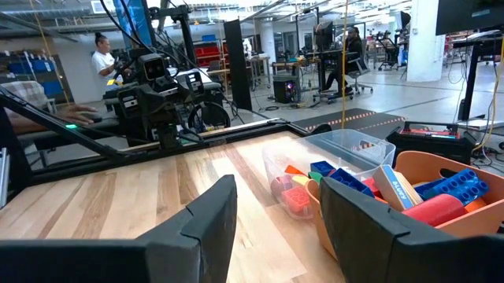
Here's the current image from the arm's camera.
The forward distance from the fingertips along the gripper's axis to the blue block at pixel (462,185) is 16.2 cm.
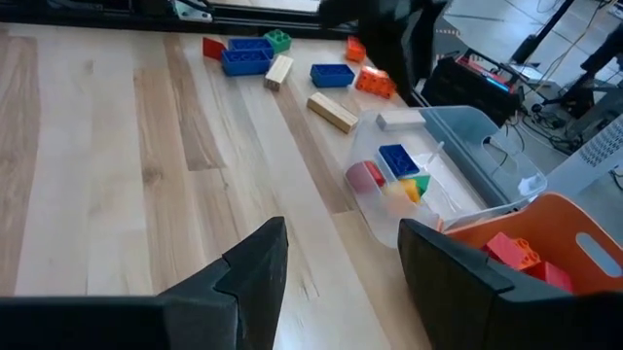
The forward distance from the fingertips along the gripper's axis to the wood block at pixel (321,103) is 35.7 cm.
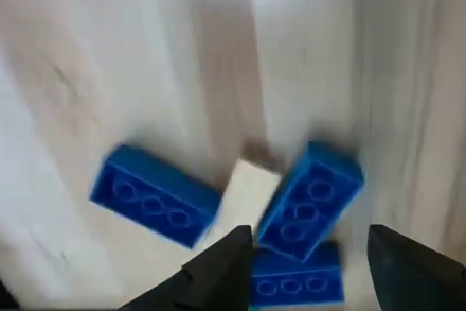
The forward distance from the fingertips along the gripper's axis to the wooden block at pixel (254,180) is 7.9 cm.
